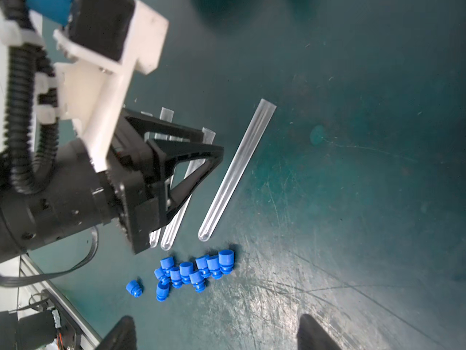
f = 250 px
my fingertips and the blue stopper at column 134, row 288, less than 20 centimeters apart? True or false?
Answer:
False.
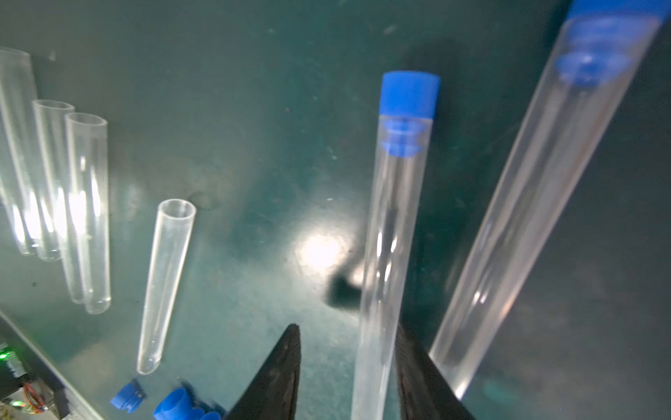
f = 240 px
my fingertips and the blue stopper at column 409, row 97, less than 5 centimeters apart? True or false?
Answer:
False.
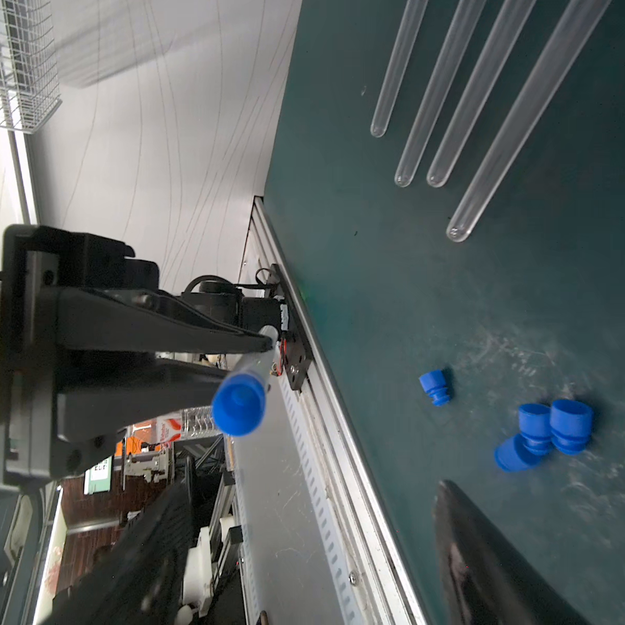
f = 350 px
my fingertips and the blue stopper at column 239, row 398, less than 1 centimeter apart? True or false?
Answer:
False.
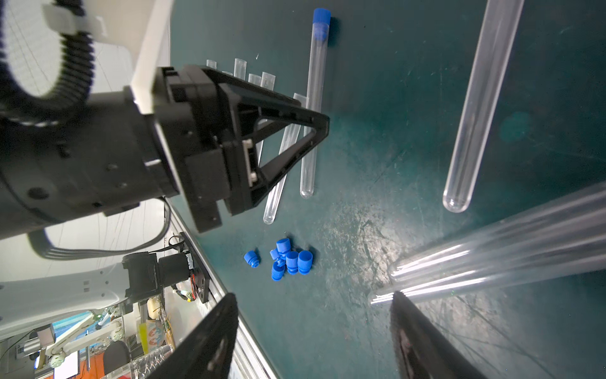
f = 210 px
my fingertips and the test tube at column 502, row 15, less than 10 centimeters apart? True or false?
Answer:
False.
